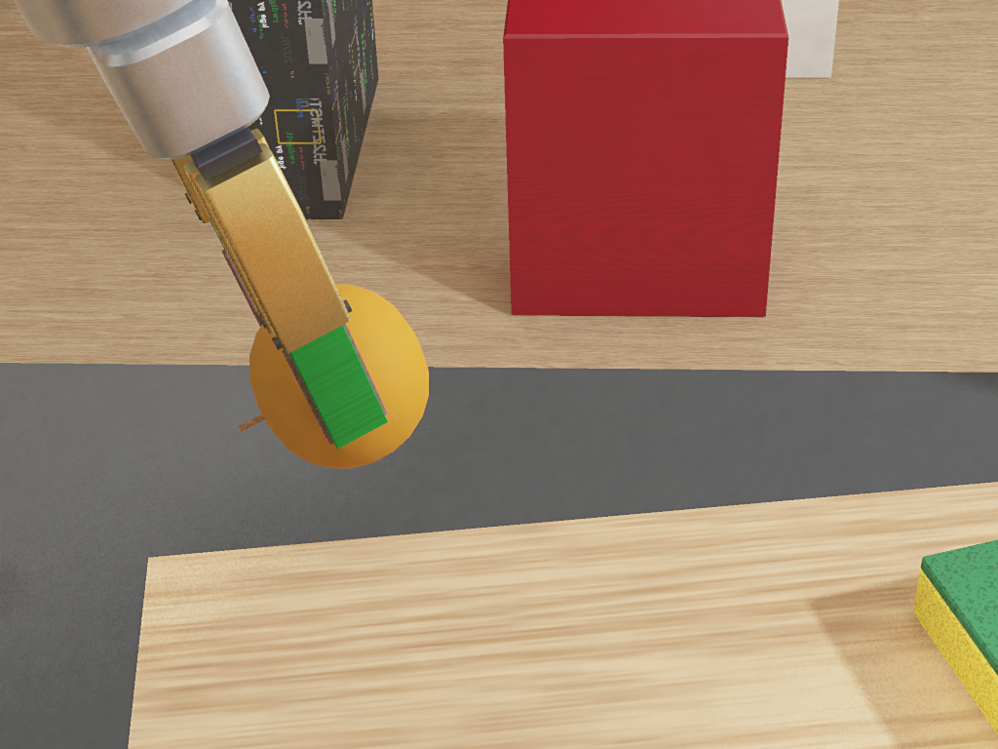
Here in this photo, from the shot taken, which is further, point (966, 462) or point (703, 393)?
point (703, 393)

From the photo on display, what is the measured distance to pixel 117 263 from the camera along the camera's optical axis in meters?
2.538

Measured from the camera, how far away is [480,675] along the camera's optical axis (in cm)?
69.2

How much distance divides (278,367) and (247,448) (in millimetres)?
230

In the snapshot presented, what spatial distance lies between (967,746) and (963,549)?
8.7 cm

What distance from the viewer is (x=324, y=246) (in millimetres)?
2561

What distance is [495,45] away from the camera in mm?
3129

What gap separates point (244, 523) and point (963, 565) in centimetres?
32.9

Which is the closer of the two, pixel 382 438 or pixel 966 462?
pixel 382 438

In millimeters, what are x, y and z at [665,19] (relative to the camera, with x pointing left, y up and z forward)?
(-219, 467, 2148)

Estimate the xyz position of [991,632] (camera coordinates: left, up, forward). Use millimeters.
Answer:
(-199, -104, 658)

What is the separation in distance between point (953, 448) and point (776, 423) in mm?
87

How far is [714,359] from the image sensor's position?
2290mm

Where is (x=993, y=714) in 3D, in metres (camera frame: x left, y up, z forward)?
(-0.199, -0.137, 0.655)

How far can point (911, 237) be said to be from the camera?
2531 millimetres

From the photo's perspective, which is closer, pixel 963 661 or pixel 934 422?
pixel 963 661

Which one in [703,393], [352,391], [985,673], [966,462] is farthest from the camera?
[703,393]

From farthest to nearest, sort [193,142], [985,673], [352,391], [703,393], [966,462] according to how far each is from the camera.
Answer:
[703,393] → [966,462] → [985,673] → [352,391] → [193,142]

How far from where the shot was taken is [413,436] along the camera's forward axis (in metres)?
0.824

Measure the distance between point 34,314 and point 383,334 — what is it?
6.373ft

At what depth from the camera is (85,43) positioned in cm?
49.4

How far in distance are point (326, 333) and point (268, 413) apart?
0.079 metres

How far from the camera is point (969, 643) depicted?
2.179 feet
